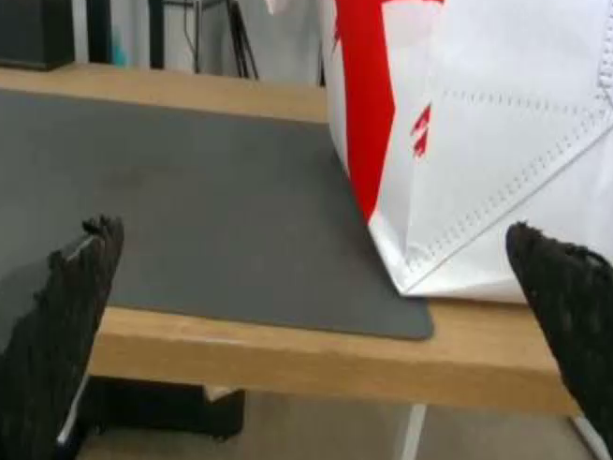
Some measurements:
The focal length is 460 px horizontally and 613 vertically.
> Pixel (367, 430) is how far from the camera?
137.3 cm
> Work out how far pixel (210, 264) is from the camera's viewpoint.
31.3 cm
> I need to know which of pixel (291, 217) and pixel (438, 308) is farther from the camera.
pixel (291, 217)
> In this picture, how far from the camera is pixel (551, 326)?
11.3 cm
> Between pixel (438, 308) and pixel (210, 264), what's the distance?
15.2 cm
